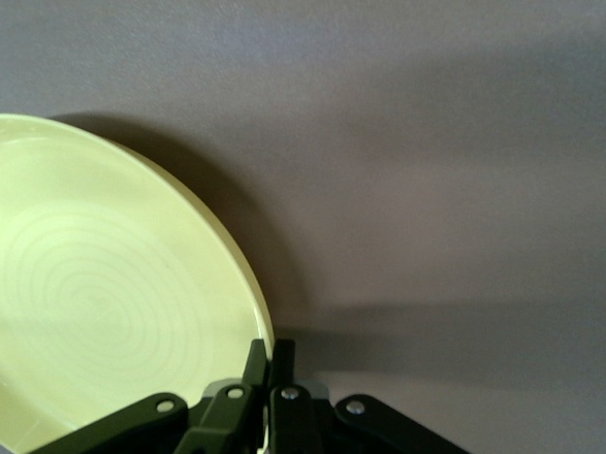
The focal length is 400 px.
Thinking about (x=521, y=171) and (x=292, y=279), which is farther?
(x=292, y=279)

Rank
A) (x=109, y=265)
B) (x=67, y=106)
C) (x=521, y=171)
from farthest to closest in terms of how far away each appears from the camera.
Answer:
1. (x=109, y=265)
2. (x=67, y=106)
3. (x=521, y=171)

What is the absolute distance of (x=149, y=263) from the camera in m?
0.162

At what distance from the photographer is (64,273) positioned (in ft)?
0.579

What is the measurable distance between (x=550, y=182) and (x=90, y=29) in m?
0.158

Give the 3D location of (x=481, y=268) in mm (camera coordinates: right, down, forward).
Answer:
(61, 14, 137)

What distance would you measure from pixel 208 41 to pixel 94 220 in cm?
8.5

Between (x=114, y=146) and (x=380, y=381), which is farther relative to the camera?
(x=380, y=381)

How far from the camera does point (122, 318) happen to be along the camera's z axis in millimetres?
178

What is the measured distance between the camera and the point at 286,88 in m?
0.127

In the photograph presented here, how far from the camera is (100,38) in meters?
0.133

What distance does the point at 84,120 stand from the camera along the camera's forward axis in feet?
0.479

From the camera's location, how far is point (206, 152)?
141 millimetres

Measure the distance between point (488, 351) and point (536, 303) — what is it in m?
0.025

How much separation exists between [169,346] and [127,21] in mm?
130

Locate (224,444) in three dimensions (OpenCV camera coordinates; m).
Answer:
(-0.018, 0.049, 0.091)

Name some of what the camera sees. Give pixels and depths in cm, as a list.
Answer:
- plate (93, 291): 17.6 cm

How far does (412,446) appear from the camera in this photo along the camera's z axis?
9.6 centimetres
